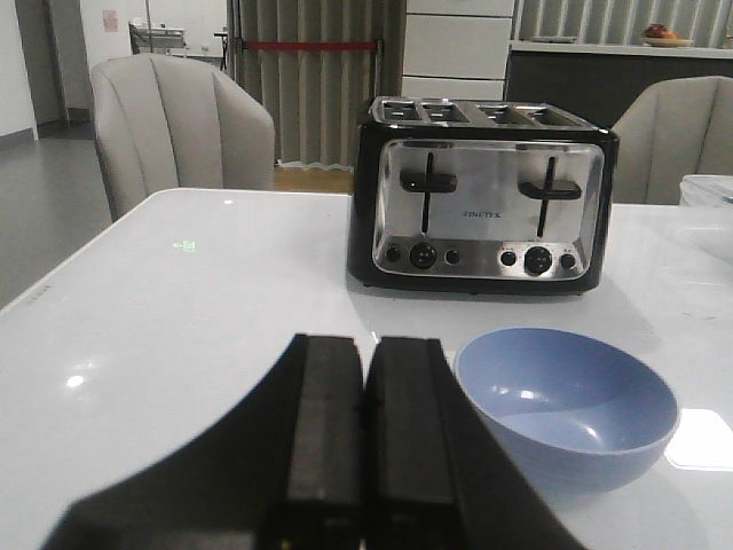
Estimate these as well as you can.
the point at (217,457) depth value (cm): 7
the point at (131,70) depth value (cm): 142
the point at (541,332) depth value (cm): 42
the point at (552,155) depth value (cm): 53
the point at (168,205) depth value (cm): 84
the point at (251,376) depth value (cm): 44
